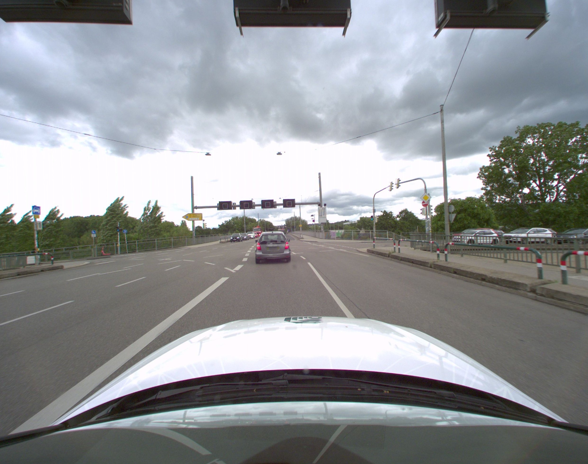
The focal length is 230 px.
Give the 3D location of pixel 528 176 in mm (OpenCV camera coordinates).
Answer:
(37656, -8694, 35795)

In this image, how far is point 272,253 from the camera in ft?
35.1

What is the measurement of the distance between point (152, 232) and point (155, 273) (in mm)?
21592

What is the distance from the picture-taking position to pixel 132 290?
22.3 feet

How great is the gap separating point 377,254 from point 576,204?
4518 cm

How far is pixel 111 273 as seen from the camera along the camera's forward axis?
35.1ft

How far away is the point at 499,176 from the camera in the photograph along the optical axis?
37.4 m

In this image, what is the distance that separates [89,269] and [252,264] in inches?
360

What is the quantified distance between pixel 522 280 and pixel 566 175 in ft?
153

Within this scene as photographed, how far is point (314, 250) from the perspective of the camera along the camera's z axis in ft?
57.3

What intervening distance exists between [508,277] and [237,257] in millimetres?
12524

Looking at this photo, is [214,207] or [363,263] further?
[214,207]

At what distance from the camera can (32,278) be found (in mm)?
10680

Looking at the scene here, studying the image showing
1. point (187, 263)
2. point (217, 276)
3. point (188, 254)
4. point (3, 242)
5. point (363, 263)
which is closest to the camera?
point (217, 276)

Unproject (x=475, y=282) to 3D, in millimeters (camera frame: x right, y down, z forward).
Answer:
(4982, 1360, 6201)

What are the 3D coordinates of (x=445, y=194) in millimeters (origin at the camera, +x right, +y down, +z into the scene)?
(12594, -3066, 18687)

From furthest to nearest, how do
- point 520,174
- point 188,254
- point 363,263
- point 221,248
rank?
point 520,174 → point 221,248 → point 188,254 → point 363,263

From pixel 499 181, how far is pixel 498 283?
155 ft

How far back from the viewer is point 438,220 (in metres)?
38.3

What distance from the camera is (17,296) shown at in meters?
6.98

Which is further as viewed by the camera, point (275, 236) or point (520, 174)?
point (520, 174)

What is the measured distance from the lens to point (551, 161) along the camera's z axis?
119ft

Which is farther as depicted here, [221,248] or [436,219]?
[436,219]
